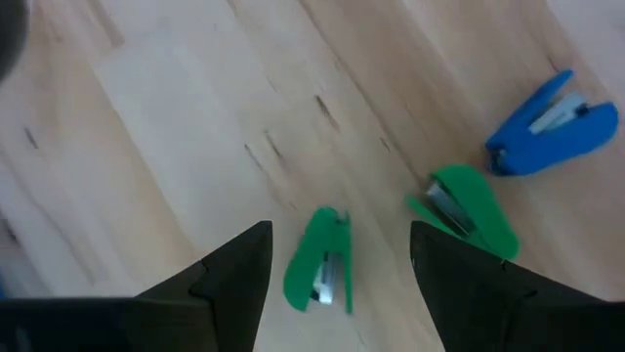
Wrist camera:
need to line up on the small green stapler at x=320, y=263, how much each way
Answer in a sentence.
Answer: Move the gripper 0.8 cm to the left and 1.5 cm down.
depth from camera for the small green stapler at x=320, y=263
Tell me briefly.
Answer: Approximately 11.9 cm.
